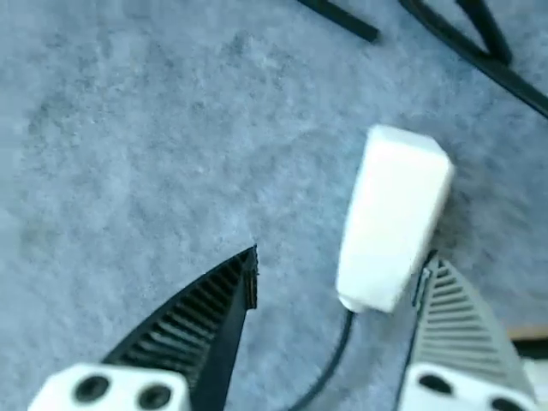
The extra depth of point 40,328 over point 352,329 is 4cm.
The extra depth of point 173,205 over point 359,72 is 3cm.
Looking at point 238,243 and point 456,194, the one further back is point 238,243.
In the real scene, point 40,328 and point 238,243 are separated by 11cm, point to point.
